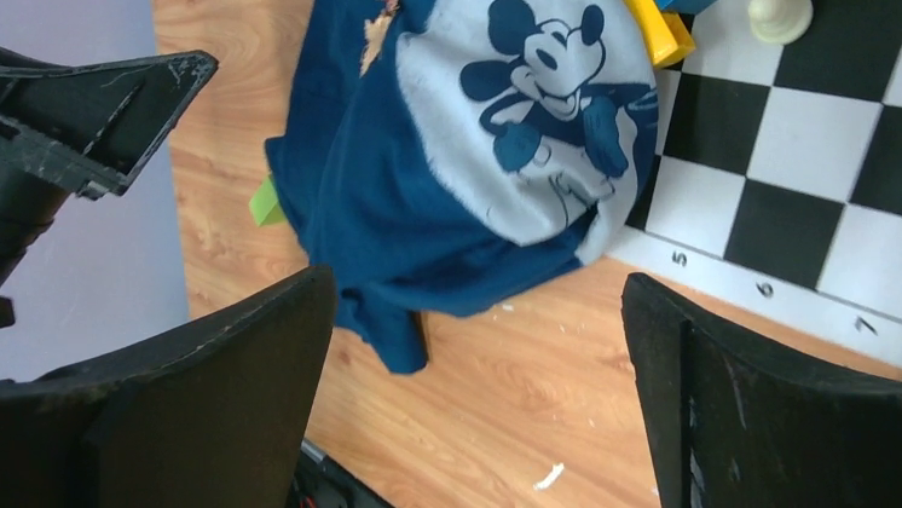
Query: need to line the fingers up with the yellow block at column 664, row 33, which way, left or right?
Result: right
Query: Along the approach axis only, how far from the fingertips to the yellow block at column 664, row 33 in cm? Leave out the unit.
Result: 9.6
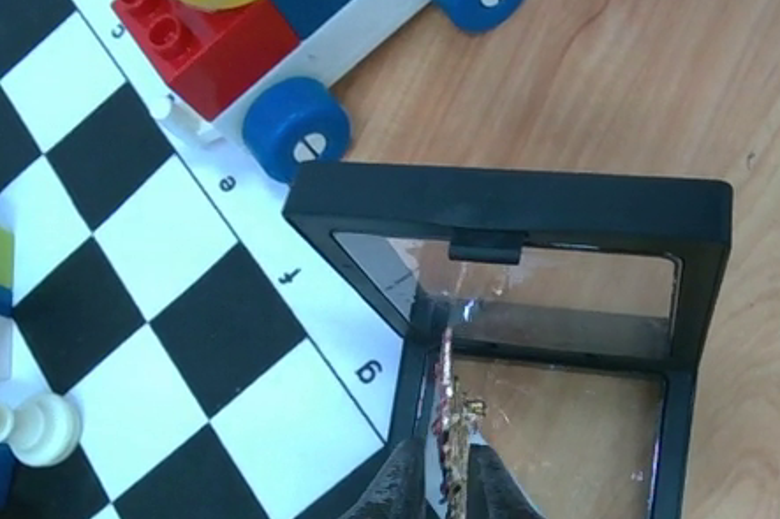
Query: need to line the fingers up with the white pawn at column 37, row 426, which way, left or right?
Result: left
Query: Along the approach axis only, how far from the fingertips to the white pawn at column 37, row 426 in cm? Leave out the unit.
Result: 4.0
